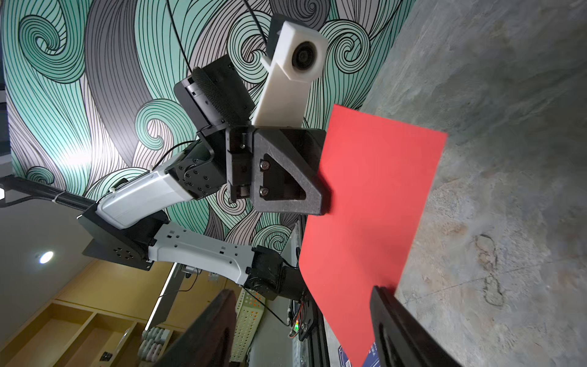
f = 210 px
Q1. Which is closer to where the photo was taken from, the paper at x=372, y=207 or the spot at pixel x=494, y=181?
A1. paper at x=372, y=207

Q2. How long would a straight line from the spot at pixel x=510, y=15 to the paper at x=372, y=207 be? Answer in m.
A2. 0.320

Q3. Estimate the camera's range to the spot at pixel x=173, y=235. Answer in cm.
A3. 43.1

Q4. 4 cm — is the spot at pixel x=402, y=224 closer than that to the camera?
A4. no

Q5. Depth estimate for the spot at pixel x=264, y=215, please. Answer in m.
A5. 0.800

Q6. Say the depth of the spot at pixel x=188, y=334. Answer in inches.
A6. 2.7

